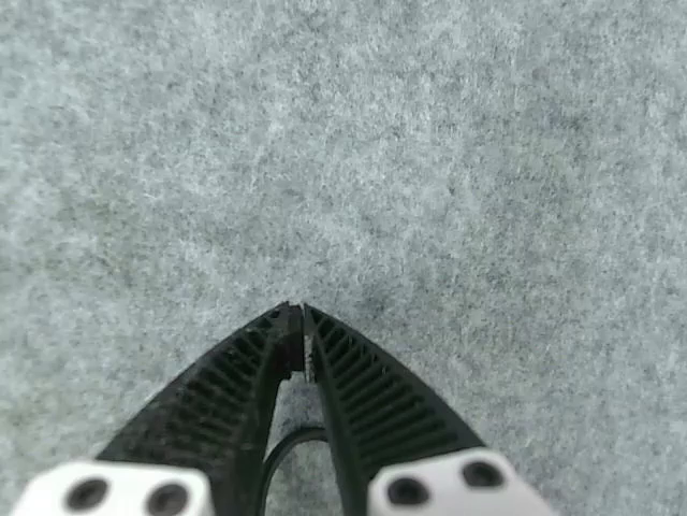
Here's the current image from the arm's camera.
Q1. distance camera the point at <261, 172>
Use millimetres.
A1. 137 millimetres

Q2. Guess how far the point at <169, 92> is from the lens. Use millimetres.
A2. 133 millimetres

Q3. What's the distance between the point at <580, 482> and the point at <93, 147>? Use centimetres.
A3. 17 centimetres

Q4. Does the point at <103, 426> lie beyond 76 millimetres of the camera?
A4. yes

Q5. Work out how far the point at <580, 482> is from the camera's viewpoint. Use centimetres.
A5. 15 centimetres

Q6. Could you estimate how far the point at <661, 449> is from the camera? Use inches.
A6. 6 inches

